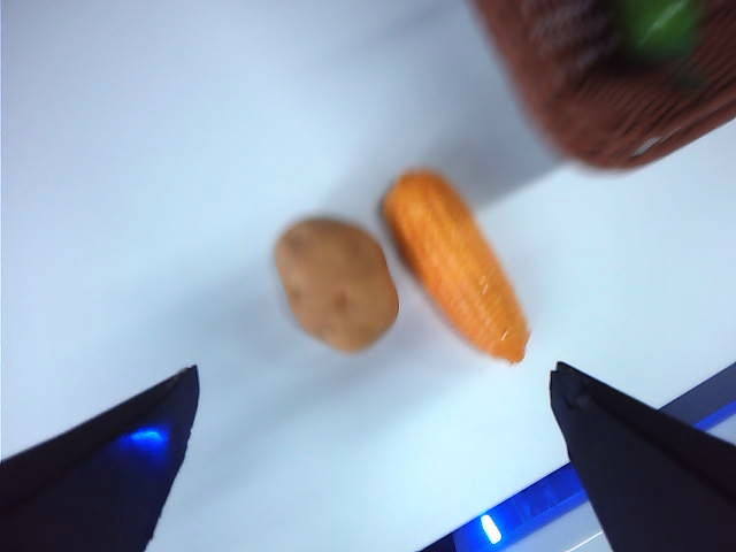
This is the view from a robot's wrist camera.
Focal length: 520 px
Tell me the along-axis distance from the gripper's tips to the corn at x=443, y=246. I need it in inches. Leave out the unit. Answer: 6.8
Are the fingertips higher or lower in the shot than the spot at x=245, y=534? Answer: higher
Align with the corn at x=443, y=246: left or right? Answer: right
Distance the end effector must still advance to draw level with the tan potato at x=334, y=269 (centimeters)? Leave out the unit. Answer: 15.5
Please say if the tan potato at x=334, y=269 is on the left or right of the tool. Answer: left
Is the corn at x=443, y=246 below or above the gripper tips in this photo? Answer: above
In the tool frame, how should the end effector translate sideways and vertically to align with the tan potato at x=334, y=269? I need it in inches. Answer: 0.9 left, 1.0 down
